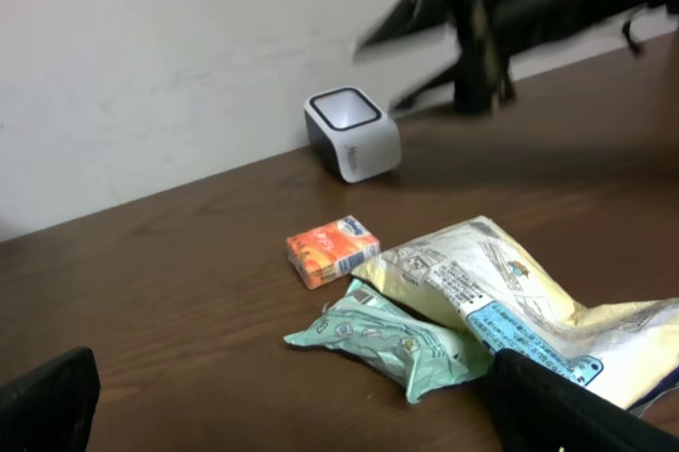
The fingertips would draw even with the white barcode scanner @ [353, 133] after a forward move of 16.1 in.
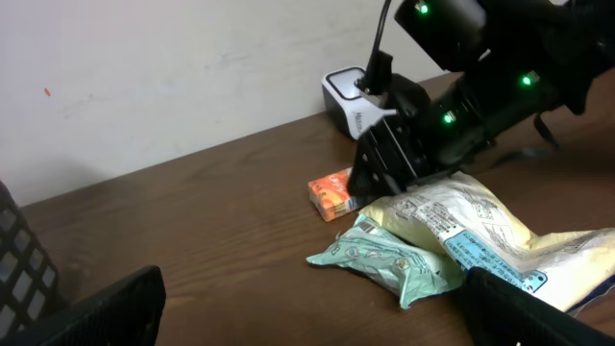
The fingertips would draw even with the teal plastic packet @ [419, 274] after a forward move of 4.4 in.
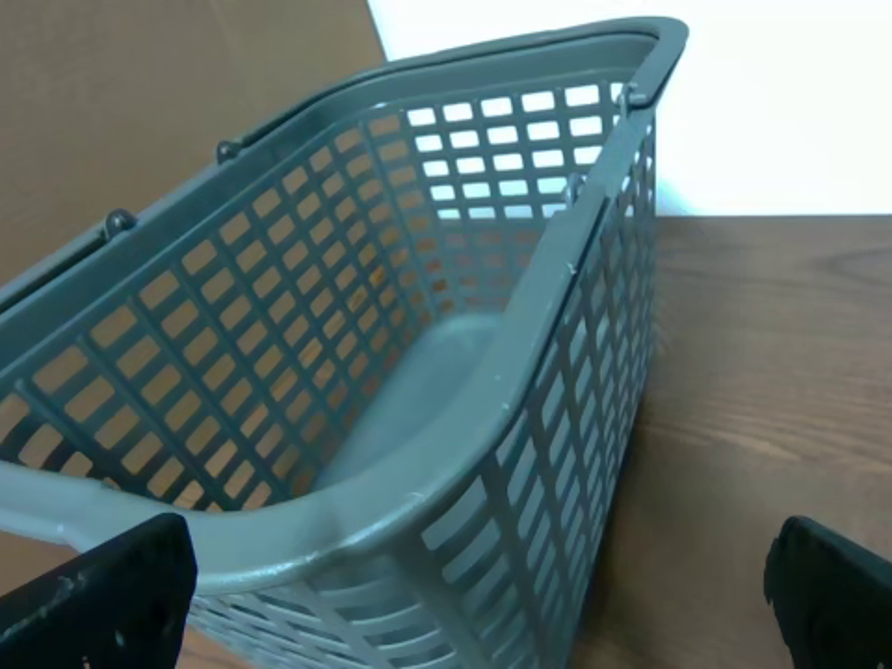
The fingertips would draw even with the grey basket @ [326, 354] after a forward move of 14.0 in.
